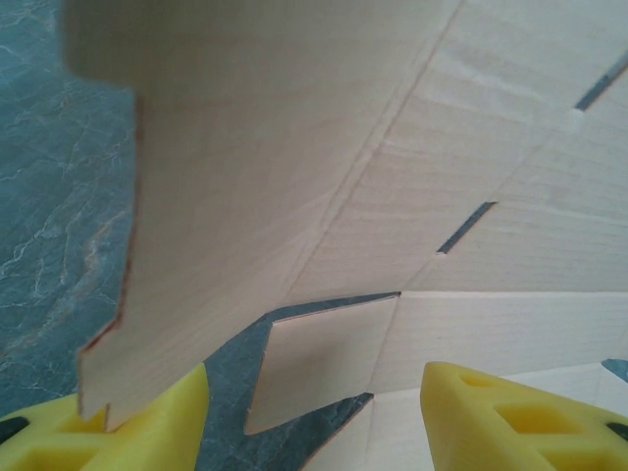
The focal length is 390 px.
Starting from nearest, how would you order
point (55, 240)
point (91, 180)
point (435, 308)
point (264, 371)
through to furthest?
point (264, 371)
point (435, 308)
point (55, 240)
point (91, 180)

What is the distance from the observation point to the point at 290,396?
0.336ft

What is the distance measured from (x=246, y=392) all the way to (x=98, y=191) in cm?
15.4

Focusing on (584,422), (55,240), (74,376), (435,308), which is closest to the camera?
(584,422)

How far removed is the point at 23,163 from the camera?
0.236 metres

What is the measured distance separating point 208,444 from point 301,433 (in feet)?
0.162

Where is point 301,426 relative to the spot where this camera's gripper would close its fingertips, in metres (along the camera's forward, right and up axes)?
(0.117, -0.005, -0.070)

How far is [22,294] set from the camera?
0.202m

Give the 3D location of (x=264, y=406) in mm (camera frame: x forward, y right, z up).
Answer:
(96, -11, -43)

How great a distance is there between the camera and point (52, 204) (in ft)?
0.752

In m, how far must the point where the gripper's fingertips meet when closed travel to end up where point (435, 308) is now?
0.049

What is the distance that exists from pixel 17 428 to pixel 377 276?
0.080m

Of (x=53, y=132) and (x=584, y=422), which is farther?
(x=53, y=132)

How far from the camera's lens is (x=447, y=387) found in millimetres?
78

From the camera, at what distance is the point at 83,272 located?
0.216 metres

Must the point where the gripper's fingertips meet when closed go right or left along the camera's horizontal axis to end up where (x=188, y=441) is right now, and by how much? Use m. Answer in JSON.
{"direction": "left", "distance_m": 0.027}

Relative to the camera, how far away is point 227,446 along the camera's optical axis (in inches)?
7.74

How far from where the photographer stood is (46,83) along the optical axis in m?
0.268

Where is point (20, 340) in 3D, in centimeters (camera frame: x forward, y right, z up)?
(19.3, -14.6, -5.3)

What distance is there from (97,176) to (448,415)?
0.247 meters

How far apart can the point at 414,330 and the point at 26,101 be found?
11.30 inches

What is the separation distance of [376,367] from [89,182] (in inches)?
8.45

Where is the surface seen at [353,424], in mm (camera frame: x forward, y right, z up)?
(125, 15, -61)

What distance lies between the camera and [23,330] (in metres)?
0.195

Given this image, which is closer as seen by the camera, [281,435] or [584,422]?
[584,422]

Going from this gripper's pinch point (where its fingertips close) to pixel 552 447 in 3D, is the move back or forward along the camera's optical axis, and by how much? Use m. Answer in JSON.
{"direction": "back", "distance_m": 0.036}
